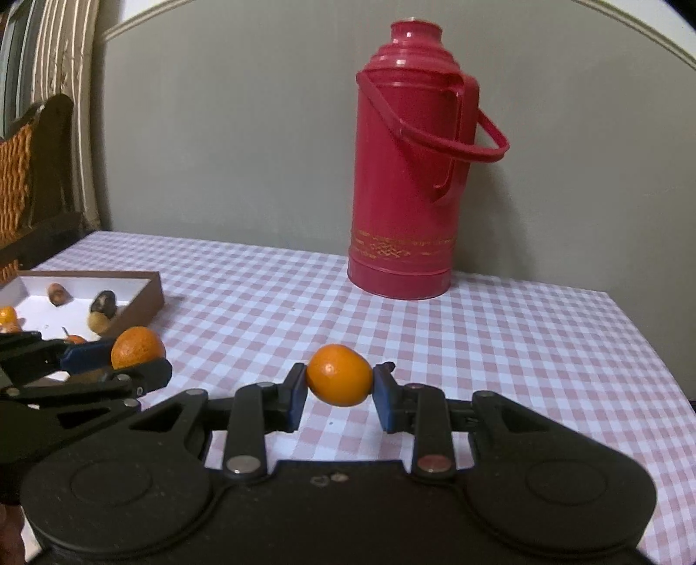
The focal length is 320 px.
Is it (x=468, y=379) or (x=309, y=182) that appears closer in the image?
(x=468, y=379)

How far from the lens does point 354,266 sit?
1.441 feet

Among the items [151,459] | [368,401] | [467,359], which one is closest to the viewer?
[151,459]

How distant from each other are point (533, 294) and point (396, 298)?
0.22 metres

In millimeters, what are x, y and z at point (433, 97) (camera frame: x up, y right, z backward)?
(217, 103, -301)

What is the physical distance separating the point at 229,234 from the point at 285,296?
0.29 meters

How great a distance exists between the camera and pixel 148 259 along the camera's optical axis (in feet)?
1.66

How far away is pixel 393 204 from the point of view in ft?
1.21

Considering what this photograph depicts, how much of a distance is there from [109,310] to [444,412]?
15.46 inches

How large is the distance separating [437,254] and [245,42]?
1.659 ft

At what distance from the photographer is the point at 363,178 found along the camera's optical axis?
38.6 cm

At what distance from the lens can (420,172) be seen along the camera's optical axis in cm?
33.9

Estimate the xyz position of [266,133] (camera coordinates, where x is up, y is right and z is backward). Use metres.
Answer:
(0.285, -0.132, -0.515)

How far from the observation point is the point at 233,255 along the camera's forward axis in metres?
0.52

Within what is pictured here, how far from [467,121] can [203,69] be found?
51.4cm

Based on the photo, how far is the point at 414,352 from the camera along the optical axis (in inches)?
12.43

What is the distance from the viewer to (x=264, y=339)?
1.073 feet

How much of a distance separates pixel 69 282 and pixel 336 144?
0.48 metres

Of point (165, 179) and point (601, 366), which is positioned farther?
point (165, 179)

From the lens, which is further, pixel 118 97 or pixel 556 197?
pixel 118 97

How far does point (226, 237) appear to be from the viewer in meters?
0.63

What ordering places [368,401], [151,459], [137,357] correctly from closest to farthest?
[151,459] < [137,357] < [368,401]

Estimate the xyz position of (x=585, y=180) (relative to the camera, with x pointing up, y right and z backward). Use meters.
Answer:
(0.189, 0.409, -0.401)
